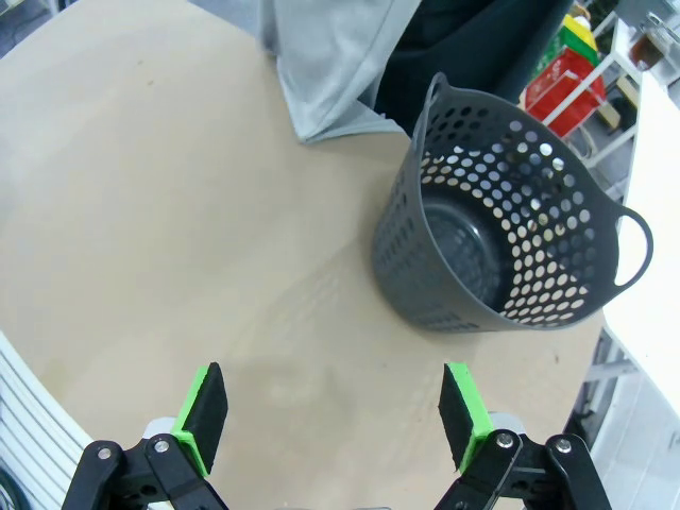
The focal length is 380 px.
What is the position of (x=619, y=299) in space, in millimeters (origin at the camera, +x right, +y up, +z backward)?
(521, -62, -584)

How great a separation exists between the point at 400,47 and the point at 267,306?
0.397 metres

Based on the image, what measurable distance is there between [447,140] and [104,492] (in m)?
0.438

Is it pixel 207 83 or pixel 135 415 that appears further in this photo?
pixel 207 83

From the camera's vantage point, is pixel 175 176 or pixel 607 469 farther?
pixel 607 469

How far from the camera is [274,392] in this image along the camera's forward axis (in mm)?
413

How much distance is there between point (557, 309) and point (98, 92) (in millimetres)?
697

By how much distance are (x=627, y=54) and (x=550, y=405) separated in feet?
5.314

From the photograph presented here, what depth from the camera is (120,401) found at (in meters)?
0.369

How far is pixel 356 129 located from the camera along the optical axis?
0.541 m

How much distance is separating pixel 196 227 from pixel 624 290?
47.2cm

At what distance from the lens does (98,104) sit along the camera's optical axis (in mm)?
468

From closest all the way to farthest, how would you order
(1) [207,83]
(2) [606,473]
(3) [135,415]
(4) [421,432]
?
1. (3) [135,415]
2. (4) [421,432]
3. (1) [207,83]
4. (2) [606,473]

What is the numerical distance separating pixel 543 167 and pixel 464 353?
0.829 ft

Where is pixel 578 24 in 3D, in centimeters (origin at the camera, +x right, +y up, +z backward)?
(128.5, 129.7, -149.8)

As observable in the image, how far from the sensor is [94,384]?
1.201 ft

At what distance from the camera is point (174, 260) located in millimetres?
432

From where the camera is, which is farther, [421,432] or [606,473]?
[606,473]

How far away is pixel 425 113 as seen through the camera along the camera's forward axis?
0.308 m

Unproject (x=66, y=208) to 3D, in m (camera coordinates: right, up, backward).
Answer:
(-0.361, 0.075, -0.415)

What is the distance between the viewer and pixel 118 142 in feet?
1.502

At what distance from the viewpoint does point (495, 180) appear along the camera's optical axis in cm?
45.1

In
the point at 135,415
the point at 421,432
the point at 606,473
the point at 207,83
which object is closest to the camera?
the point at 135,415
